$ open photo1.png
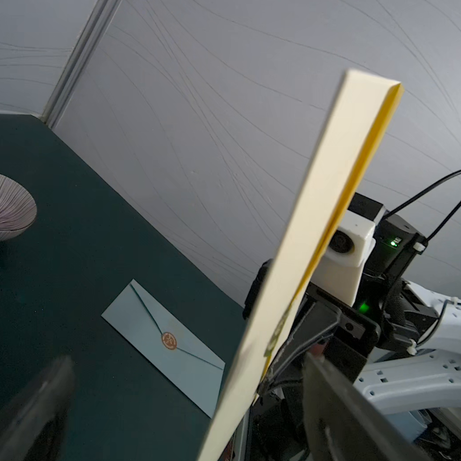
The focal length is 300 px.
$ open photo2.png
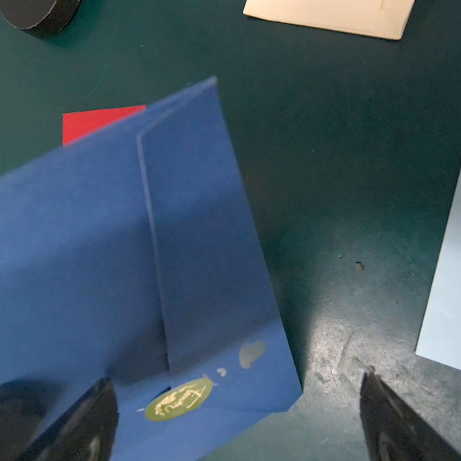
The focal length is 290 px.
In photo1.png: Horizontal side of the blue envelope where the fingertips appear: right
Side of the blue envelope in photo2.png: left.
